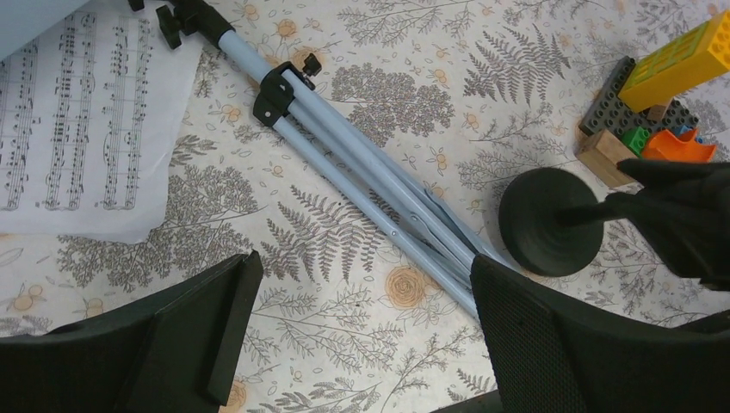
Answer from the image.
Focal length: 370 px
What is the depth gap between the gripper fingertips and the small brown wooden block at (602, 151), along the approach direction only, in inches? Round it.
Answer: 9 in
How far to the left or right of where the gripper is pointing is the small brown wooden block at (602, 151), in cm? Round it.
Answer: 26 cm right
